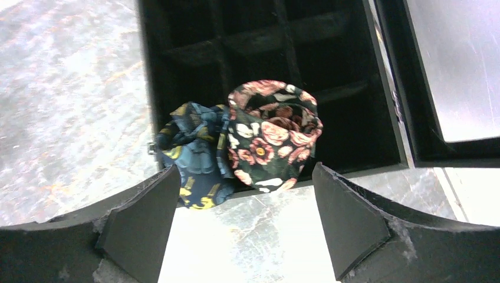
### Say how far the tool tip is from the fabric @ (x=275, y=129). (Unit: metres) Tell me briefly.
0.066 metres.

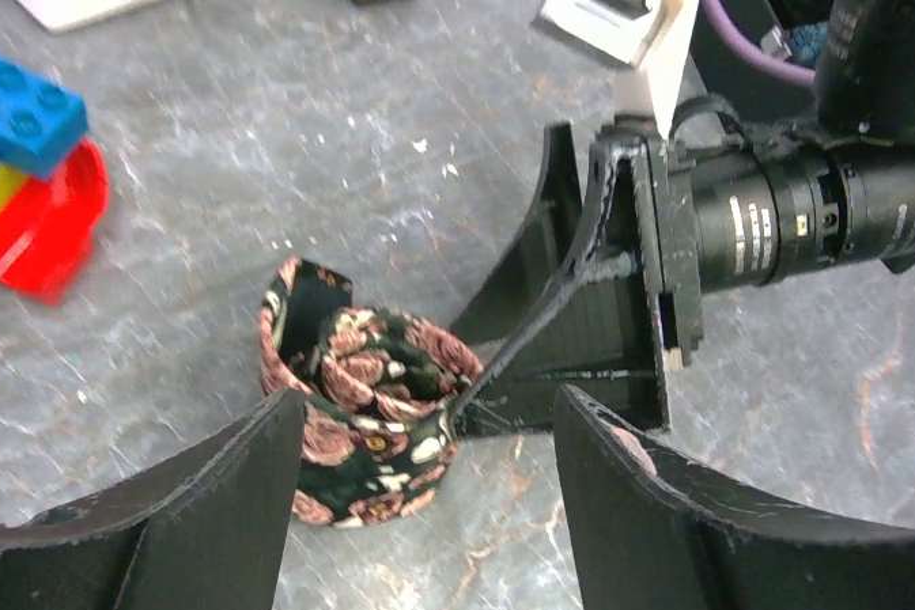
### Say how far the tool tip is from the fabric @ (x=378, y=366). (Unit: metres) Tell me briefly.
0.107 metres.

